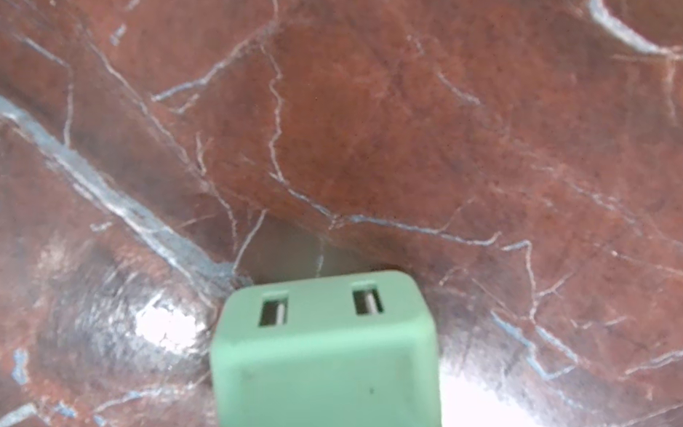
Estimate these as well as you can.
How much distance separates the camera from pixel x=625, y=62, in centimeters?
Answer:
9.8 centimeters
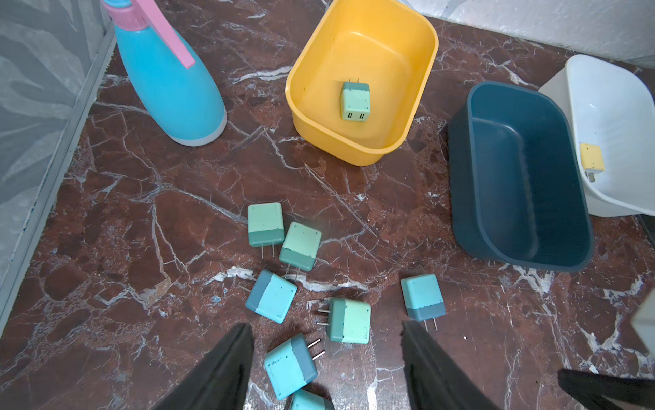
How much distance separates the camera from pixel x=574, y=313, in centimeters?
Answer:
33.3 centimeters
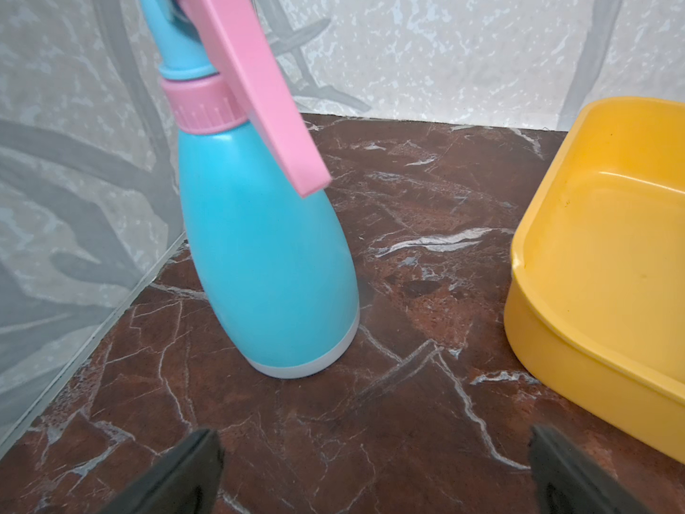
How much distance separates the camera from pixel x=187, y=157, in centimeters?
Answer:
12.5 centimeters
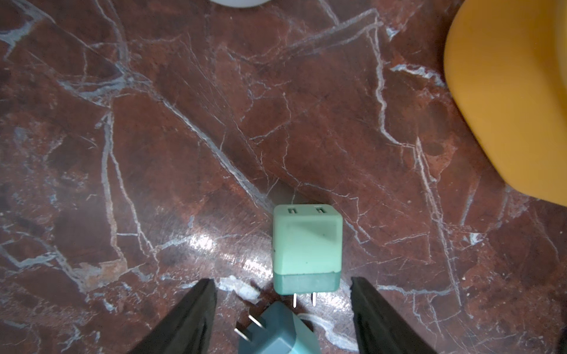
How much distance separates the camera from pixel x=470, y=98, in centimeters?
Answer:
11.4 centimeters
